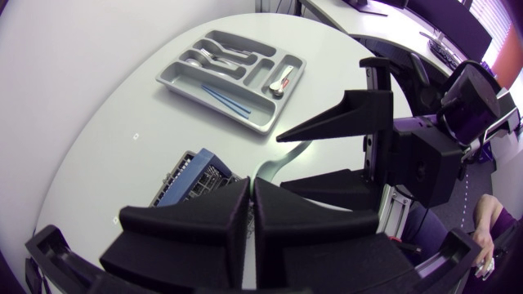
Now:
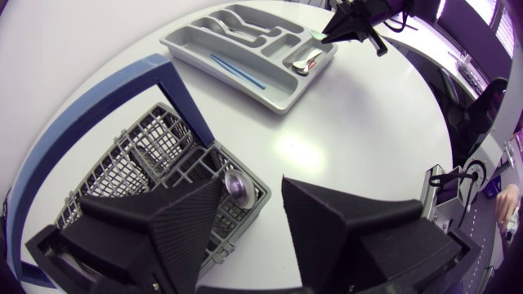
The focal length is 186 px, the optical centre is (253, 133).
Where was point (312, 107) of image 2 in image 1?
[288, 122]
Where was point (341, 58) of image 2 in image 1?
[310, 69]
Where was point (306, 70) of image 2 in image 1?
[280, 90]
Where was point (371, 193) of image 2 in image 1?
hidden
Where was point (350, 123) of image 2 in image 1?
hidden
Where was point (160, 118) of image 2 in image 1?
[190, 161]
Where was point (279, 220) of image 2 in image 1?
hidden
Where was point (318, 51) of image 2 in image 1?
[290, 68]
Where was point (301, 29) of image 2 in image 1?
[274, 51]
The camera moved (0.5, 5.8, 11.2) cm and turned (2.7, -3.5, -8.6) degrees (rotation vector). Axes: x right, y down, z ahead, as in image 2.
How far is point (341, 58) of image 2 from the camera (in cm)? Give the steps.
Match in image 1: (310, 69)
Lens distortion: too large to triangulate
Estimated depth ≈ 42.2 cm
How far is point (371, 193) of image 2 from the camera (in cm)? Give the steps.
Match in image 1: hidden, so can't triangulate
Estimated depth ≈ 24.1 cm
